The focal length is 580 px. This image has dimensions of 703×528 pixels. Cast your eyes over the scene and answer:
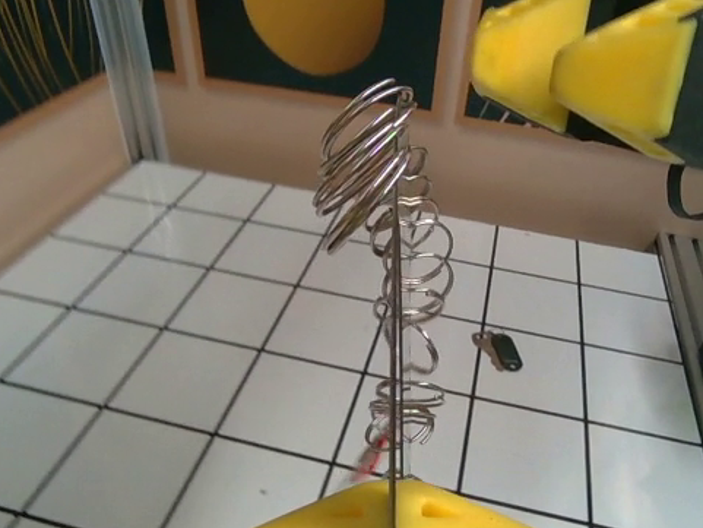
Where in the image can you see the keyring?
(506, 351)

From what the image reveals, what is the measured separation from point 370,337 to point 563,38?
1.242 ft

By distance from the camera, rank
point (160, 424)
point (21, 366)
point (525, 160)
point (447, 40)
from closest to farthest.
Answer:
point (160, 424) → point (21, 366) → point (447, 40) → point (525, 160)

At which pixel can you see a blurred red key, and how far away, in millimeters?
[374,455], 450 millimeters

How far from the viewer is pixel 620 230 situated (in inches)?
29.51

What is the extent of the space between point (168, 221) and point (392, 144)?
0.66 meters

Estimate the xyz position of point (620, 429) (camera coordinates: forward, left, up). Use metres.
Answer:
(0.480, -0.234, -0.143)

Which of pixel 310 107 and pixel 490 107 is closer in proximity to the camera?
pixel 490 107

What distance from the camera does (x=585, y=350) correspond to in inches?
21.96

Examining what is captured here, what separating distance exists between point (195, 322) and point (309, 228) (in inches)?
7.88

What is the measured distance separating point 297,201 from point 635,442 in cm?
48.7

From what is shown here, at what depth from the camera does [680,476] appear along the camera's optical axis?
17.46 inches

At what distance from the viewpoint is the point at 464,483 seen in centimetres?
43.6

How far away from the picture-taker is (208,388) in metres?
0.51

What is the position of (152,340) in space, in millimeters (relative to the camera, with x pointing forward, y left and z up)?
(552, 187, -72)

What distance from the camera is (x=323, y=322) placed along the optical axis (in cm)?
58.0

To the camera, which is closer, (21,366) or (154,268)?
(21,366)

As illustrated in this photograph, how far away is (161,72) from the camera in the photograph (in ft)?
2.68

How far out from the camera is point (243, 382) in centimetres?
51.3
